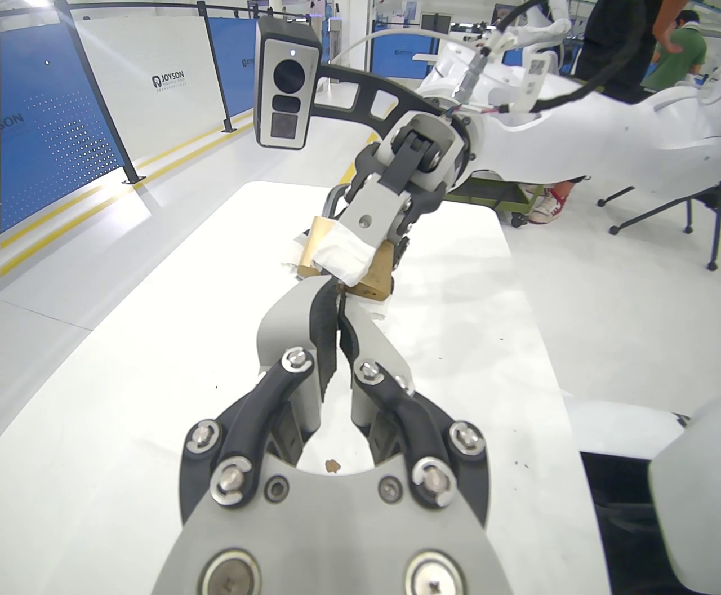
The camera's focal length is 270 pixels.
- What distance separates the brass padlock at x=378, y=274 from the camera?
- 0.129m
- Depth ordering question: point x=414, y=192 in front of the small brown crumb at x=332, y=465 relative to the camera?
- Yes
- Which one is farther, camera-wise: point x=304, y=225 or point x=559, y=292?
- Point x=559, y=292
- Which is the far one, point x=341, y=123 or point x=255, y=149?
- Point x=341, y=123
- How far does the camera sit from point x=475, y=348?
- 0.339m
